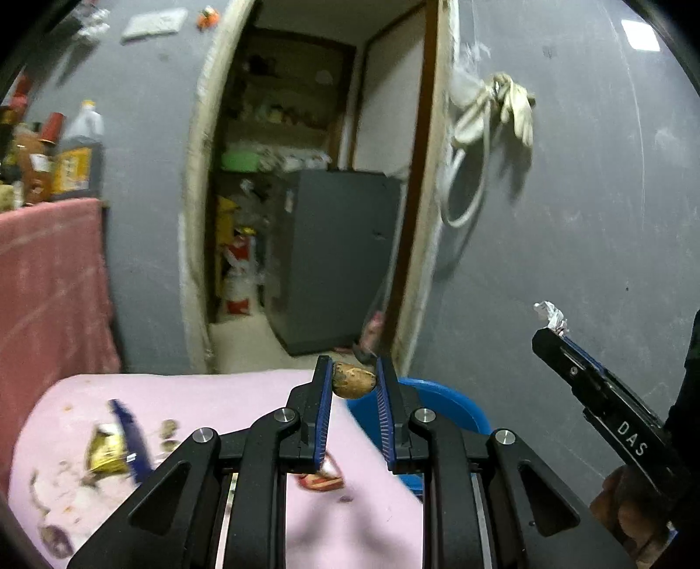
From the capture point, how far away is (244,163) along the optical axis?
1.468 meters

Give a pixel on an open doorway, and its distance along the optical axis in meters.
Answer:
(315, 197), 1.007 meters

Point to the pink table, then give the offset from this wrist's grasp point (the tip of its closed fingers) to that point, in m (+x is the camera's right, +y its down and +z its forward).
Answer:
(219, 394), offset (-0.168, 0.092, 0.166)

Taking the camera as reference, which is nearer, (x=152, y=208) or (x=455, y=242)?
(x=152, y=208)

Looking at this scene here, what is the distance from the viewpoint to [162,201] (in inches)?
19.32

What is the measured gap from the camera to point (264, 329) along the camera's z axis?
145.2 centimetres

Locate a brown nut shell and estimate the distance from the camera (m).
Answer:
[353, 382], 0.113 m

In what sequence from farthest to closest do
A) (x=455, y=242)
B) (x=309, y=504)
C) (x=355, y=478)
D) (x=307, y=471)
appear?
(x=455, y=242) > (x=355, y=478) > (x=309, y=504) > (x=307, y=471)

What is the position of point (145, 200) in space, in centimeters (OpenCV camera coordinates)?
(-48.9, -22.4, 46.7)

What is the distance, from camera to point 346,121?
5.447ft

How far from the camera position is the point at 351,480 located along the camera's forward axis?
0.208 meters

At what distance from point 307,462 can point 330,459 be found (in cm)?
19.4

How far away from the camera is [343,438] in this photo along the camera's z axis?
262 millimetres

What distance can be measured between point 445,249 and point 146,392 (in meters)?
0.911

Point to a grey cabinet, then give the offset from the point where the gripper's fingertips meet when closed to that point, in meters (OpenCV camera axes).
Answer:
(337, 258), offset (-0.061, -0.191, 1.020)

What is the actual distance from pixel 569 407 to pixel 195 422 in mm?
813

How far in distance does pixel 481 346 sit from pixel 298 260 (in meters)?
0.763

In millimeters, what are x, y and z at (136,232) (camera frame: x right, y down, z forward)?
(-519, -151, 482)

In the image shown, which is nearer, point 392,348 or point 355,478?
point 355,478

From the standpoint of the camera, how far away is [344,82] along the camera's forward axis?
5.134 feet

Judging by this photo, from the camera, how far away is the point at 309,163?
5.749ft

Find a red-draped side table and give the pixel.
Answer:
(48,280)

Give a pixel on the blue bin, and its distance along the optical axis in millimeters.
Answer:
(442, 405), 490 millimeters
